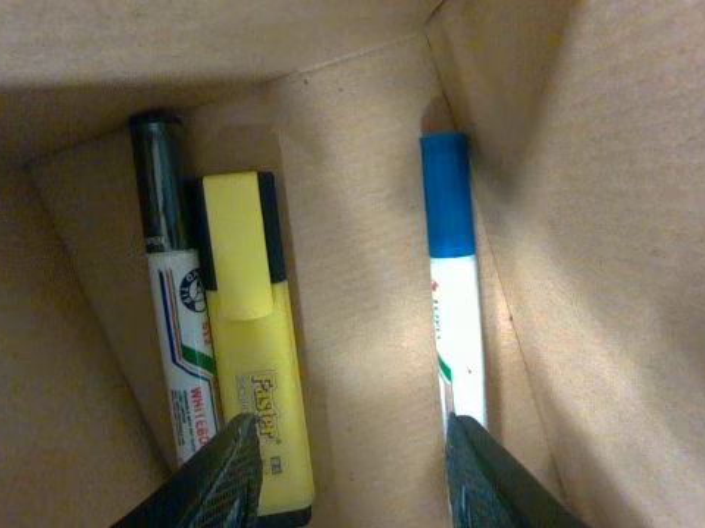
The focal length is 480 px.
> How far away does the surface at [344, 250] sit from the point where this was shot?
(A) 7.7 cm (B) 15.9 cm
B
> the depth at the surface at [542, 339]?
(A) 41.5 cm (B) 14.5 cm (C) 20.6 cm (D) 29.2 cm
B
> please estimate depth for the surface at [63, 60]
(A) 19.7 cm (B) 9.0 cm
B
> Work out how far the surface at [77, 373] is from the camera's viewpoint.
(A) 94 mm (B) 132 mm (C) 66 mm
B
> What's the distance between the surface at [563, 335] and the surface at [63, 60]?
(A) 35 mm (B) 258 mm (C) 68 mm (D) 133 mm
D
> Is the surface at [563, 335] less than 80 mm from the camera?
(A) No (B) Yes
A
